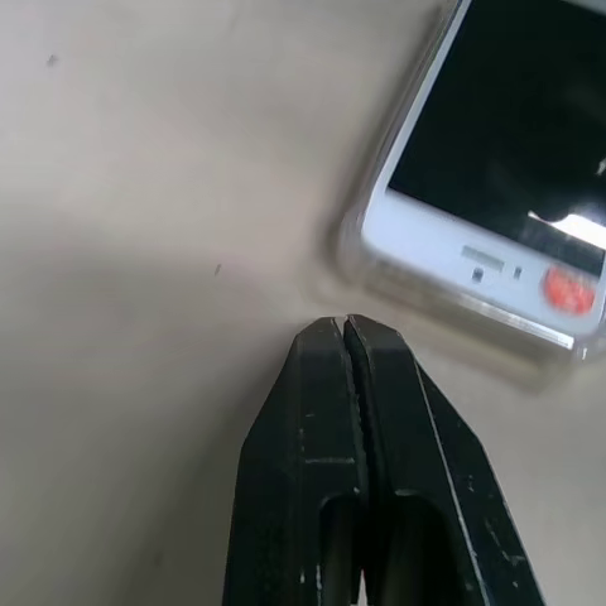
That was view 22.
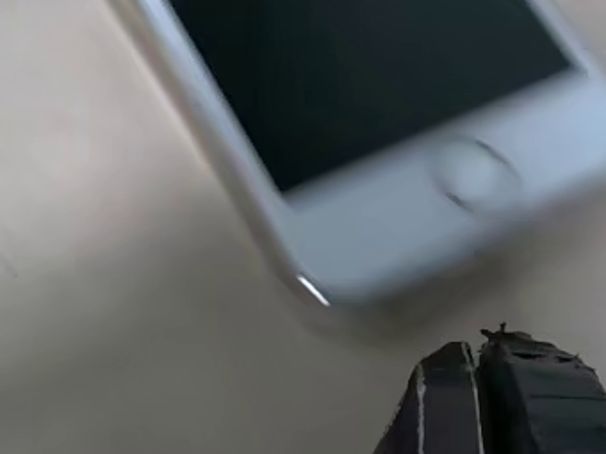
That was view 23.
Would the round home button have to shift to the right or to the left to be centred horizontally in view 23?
left

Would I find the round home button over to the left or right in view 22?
right

